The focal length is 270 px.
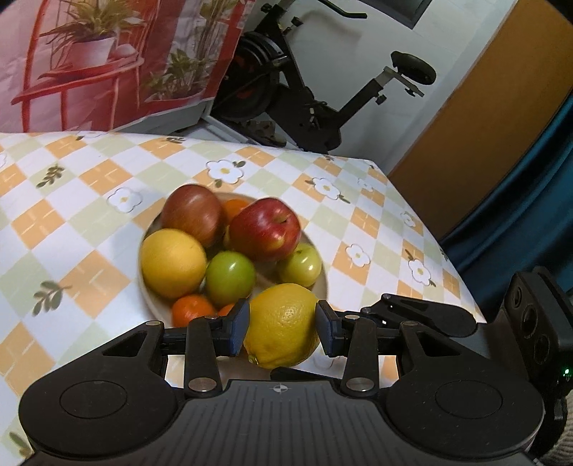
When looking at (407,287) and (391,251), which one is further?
(391,251)

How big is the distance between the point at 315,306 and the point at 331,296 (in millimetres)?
169

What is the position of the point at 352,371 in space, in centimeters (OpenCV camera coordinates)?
(2.0, 3.6, 6.7)

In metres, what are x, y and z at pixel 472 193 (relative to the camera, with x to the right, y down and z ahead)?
(0.658, -0.169, 0.740)

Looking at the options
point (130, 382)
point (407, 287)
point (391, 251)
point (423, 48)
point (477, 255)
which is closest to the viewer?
point (130, 382)

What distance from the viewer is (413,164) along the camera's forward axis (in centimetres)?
80.6

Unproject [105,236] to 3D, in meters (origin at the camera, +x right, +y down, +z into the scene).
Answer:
(-0.183, -0.006, 0.235)

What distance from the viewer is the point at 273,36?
0.969m

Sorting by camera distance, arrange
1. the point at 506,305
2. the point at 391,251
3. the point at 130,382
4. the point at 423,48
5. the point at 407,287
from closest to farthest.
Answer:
1. the point at 130,382
2. the point at 506,305
3. the point at 407,287
4. the point at 391,251
5. the point at 423,48

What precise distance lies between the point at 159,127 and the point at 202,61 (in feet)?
1.097

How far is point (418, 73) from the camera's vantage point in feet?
2.590

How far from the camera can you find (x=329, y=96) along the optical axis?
127.9 cm

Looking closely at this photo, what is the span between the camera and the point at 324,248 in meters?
0.357

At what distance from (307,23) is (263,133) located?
70.1cm

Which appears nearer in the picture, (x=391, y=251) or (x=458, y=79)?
(x=391, y=251)

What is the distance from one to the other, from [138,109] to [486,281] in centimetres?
128.2

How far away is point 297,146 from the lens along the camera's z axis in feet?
4.261

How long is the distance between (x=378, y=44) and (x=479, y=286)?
1.192 metres

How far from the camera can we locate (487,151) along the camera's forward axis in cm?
63.9

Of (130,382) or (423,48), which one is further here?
(423,48)

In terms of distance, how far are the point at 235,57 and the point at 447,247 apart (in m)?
1.273

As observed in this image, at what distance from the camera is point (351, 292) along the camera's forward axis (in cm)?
32.7

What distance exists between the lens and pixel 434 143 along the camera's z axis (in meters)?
0.729
